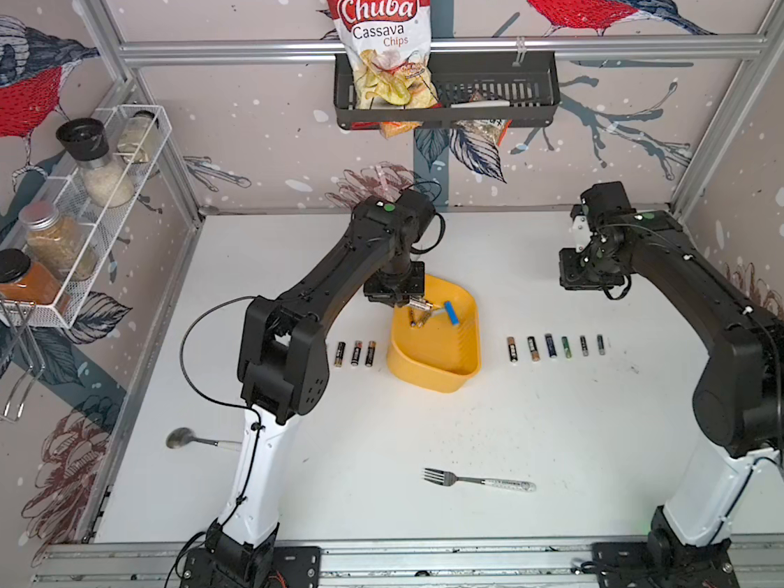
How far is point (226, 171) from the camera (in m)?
1.204
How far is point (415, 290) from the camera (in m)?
0.841
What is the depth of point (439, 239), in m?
0.811
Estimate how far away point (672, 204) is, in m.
1.263
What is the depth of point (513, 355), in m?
0.972
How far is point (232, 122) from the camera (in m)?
1.099
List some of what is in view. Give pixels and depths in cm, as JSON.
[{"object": "red cassava chips bag", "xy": [389, 47], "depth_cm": 86.0}]
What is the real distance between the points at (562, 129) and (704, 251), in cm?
44.6
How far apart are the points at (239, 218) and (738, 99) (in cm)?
112.6
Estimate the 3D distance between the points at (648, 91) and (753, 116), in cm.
20.9
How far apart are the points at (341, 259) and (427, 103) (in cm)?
39.7
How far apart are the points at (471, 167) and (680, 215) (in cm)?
54.3
